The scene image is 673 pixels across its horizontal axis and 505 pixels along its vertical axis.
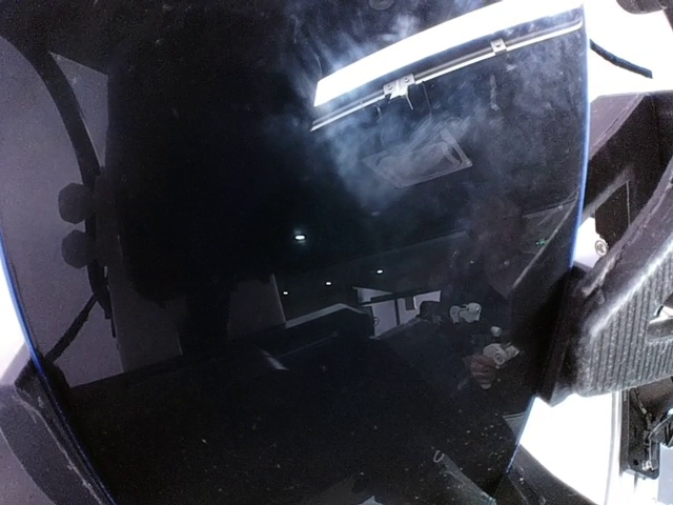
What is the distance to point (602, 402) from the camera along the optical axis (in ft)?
0.99

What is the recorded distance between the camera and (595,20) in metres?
0.29

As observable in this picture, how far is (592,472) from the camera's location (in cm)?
24.8

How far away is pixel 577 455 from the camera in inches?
10.20

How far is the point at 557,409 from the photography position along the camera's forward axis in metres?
0.29
